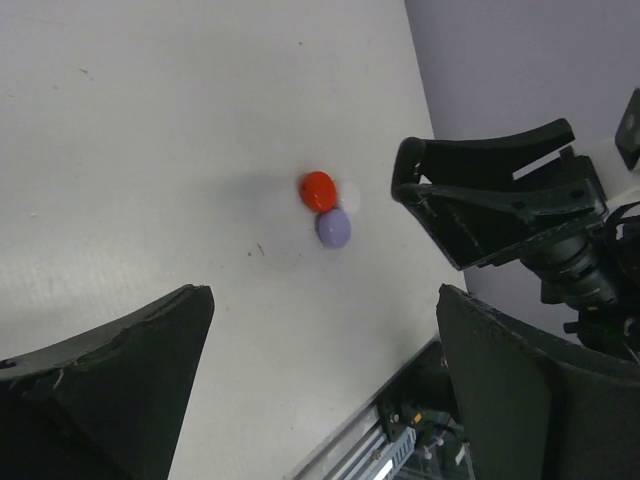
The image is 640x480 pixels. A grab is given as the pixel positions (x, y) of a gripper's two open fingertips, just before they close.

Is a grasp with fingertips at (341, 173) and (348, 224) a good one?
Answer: Yes

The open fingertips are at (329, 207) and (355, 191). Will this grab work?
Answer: No

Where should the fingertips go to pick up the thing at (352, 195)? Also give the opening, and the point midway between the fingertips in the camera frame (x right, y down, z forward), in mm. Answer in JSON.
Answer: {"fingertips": [[307, 225], [314, 159]], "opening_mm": 86, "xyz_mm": [-11, -63, 472]}

